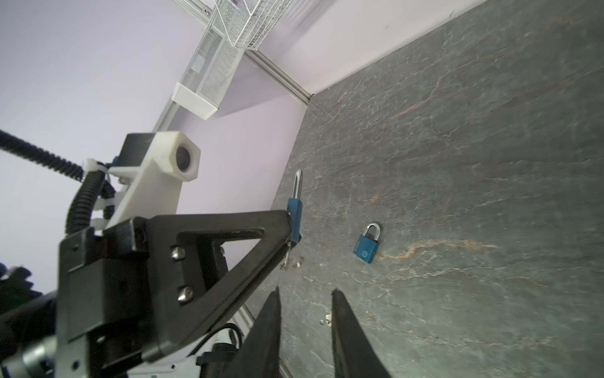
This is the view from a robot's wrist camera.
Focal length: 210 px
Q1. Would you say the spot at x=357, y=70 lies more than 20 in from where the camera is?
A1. Yes.

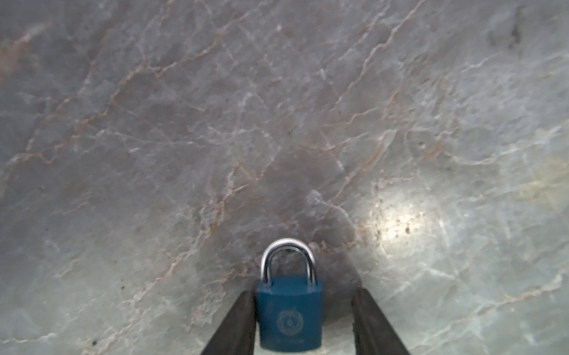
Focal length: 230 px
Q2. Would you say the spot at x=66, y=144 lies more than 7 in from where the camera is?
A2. No.

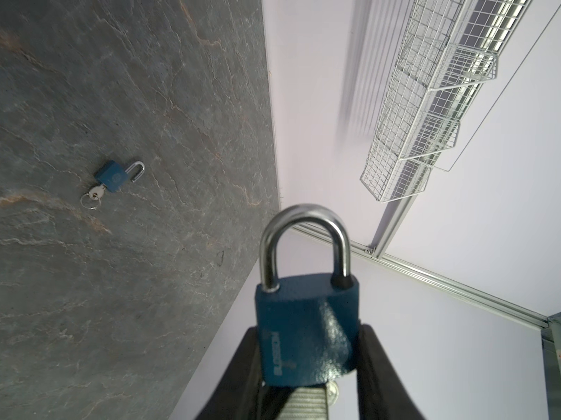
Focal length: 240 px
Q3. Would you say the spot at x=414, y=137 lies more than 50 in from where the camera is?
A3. No.

